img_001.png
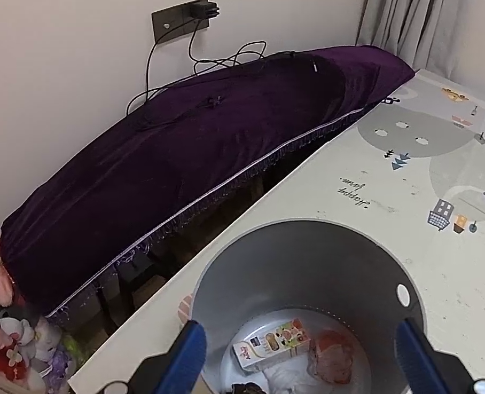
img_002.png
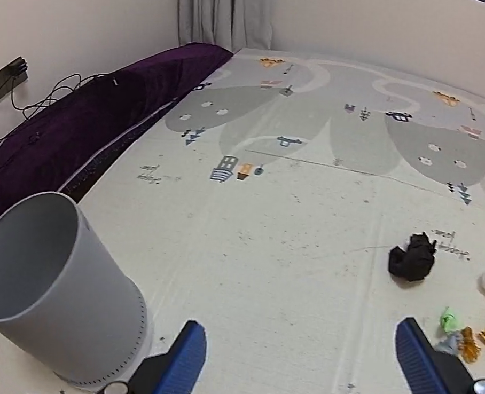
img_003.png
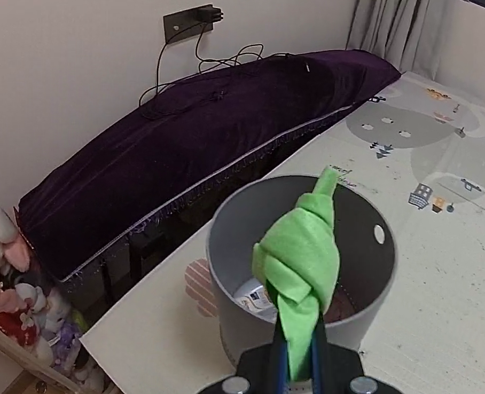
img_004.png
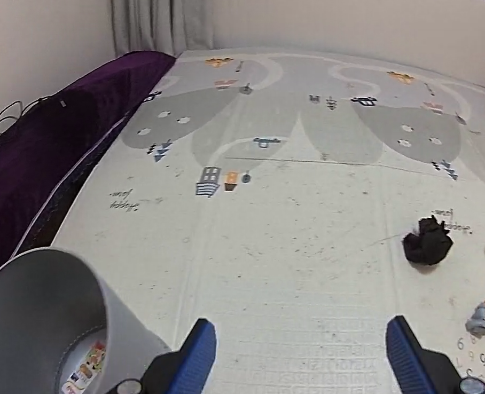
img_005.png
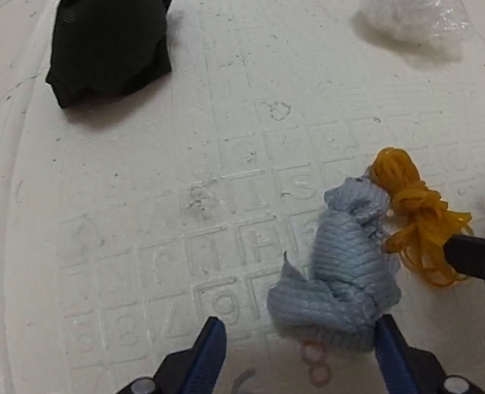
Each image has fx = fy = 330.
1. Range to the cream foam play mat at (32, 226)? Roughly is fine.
About 0.16 m.
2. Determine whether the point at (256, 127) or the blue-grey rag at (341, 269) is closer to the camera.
The blue-grey rag at (341, 269), by the look of it.
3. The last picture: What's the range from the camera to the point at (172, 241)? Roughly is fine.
Around 0.15 m.
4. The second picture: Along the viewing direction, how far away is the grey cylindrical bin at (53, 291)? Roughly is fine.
I'd say 0.33 m.
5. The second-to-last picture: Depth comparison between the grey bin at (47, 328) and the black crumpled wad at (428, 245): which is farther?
It would be the black crumpled wad.
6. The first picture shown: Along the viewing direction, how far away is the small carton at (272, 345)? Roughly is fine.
It's about 0.47 m away.
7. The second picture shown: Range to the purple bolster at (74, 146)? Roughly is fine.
Somewhere near 0.88 m.
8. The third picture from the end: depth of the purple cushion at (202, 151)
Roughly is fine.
Somewhere near 0.77 m.
